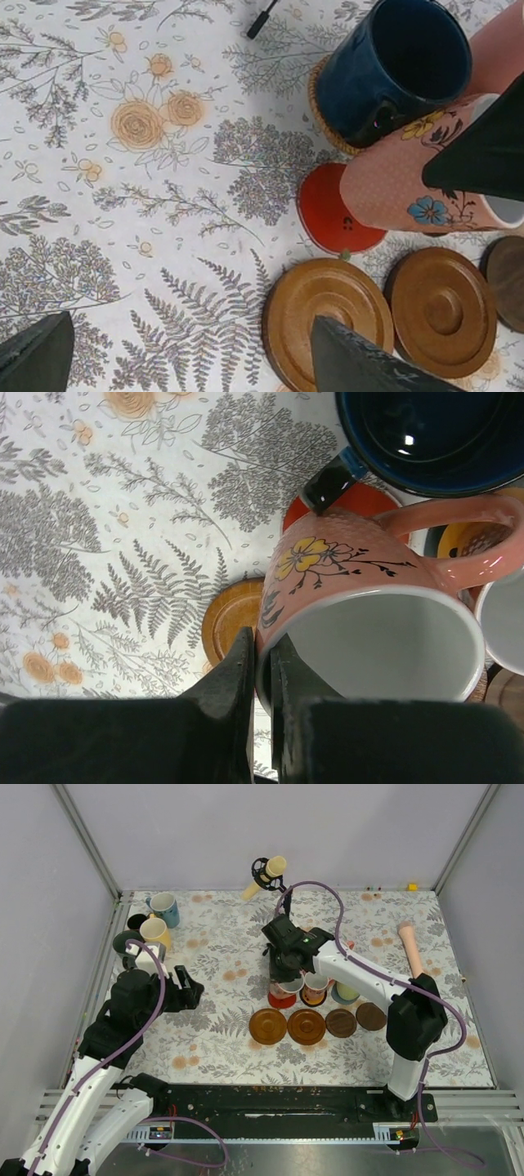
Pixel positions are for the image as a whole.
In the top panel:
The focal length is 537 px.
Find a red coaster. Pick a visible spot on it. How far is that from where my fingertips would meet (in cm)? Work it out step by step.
Where the fingertips would meet: pixel (190, 327), depth: about 14.9 cm
Red coaster: pixel (324, 210), depth: about 43.1 cm
Forward = object depth - fingertip depth = 43.1 - 14.9 = 28.2 cm
Right of the fingertips: about 10.4 cm
Down from the fingertips: about -5.8 cm
Straight-line distance = sqrt(forward^2 + right^2 + down^2) = sqrt(28.2^2 + 10.4^2 + (-5.8)^2) = 30.6 cm
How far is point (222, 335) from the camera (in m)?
0.384
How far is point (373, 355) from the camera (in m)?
0.109
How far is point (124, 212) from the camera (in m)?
0.380
